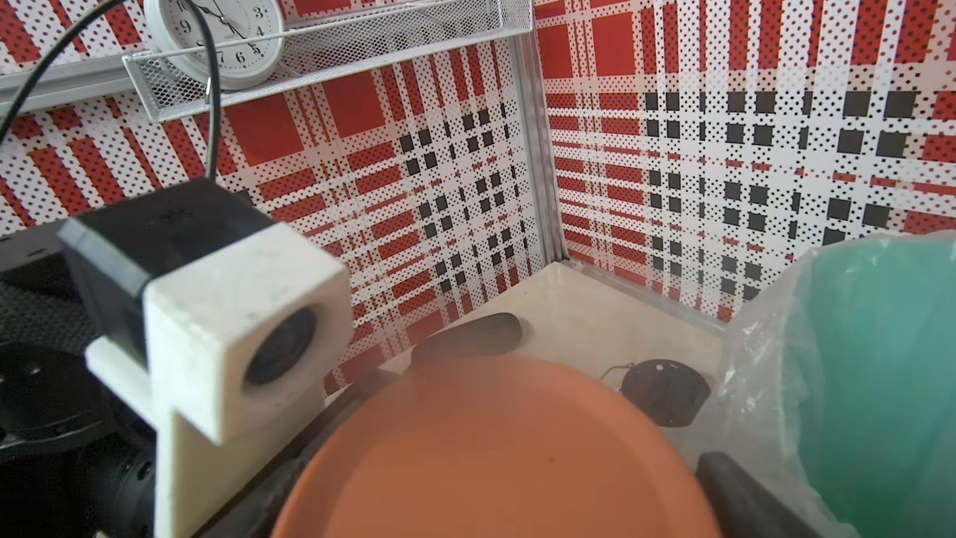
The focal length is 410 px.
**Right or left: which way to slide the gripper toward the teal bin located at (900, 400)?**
Easy: right.

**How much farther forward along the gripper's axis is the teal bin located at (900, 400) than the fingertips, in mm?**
Around 114 mm forward.

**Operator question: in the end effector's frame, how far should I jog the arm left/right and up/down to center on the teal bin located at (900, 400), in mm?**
Shift 224 mm right and 83 mm down.

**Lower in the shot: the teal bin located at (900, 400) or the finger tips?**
In the shot, the finger tips appear lower than the teal bin located at (900, 400).

